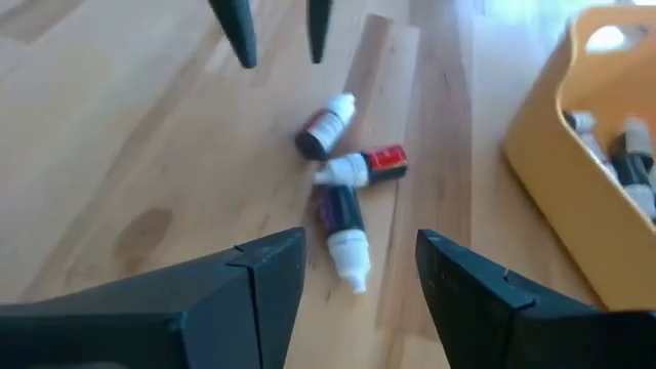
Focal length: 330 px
Operator: To head to the white cap at column 346, row 241, should the red-labelled bottle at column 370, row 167 move down or up in the image?
[a] up [b] down
Robot: b
Operator: Determine whether a 2 centimeters forward translation of the gripper moves the fingertips beyond the point level with the white cap at column 346, row 241.
[a] Yes [b] No
Robot: b
